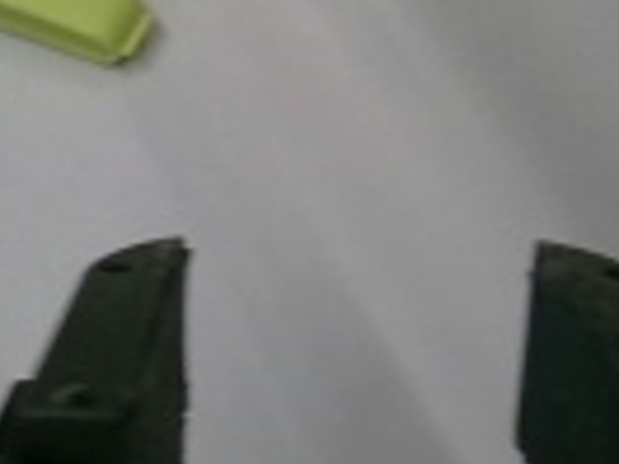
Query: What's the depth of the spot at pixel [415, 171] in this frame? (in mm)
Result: ~188 mm
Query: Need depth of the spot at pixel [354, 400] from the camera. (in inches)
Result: ~6.6 in
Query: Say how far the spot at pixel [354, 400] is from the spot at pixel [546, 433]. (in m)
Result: ~0.074 m
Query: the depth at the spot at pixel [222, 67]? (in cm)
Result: ~20.2 cm
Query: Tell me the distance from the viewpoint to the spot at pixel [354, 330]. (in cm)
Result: ~17.4 cm
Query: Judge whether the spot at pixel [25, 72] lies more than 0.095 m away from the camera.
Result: yep
